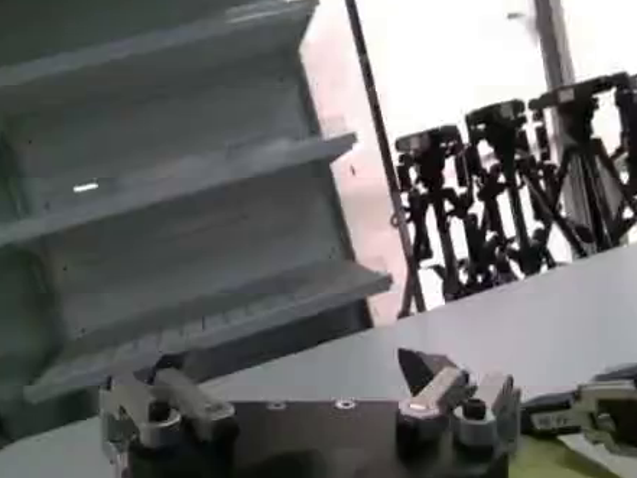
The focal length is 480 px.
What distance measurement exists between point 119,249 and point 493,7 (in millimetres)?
1635

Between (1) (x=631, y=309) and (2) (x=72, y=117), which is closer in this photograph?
(1) (x=631, y=309)

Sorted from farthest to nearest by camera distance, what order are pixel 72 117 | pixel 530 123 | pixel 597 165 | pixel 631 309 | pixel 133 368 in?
pixel 530 123 → pixel 597 165 → pixel 72 117 → pixel 133 368 → pixel 631 309

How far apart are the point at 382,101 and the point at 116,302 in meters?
1.143

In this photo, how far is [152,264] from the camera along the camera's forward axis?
4.598 ft

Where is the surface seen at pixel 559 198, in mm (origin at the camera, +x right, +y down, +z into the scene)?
(799, -135, 1670)

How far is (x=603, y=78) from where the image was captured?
144.5 centimetres

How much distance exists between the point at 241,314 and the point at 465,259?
0.635 meters

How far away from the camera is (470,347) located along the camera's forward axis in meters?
0.566

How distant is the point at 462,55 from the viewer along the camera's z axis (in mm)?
1855

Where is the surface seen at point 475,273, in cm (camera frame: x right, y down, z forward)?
(42.4, 9.5, 134.4)

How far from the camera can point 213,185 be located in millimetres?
1102

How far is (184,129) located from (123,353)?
0.694 metres

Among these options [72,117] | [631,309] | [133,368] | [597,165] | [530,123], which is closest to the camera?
[631,309]

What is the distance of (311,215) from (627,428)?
1.283 metres

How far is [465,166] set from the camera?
1.253m

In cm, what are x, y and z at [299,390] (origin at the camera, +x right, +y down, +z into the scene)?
(-2.3, 17.8, 56.0)

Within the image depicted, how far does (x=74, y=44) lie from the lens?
1345 millimetres

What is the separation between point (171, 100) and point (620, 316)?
1267 millimetres

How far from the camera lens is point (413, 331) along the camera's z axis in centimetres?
65.3

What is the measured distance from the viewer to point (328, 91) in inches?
63.82

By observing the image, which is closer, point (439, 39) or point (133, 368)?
point (133, 368)

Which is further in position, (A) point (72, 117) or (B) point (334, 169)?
(B) point (334, 169)
